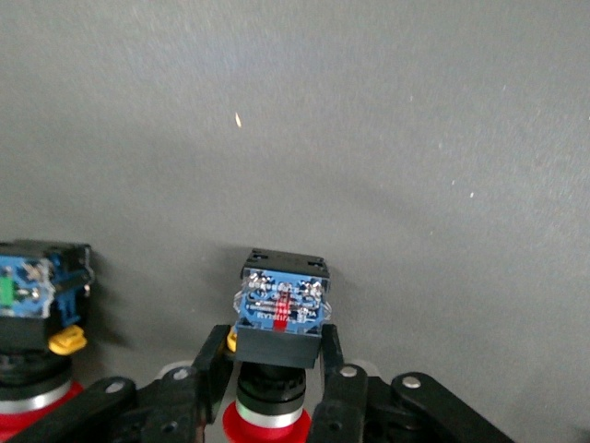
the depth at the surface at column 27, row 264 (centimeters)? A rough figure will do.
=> 13
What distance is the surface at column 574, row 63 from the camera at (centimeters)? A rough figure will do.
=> 15
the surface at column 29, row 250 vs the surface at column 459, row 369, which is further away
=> surface at column 459, row 369
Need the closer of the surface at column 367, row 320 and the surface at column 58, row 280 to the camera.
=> surface at column 58, row 280
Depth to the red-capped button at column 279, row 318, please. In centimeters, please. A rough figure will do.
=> 14
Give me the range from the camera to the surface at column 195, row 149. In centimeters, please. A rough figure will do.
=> 15
